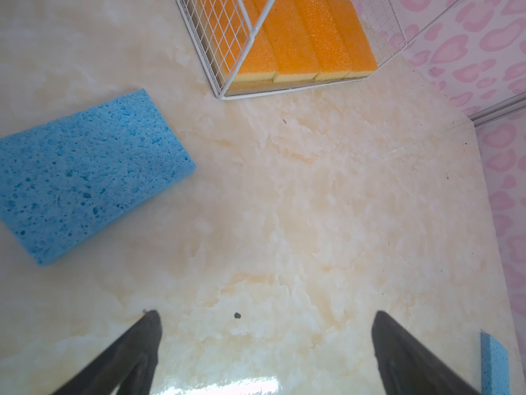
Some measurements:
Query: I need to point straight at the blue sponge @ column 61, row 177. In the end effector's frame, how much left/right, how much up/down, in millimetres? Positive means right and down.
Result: -137, -32
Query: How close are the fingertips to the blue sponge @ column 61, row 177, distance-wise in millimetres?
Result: 162
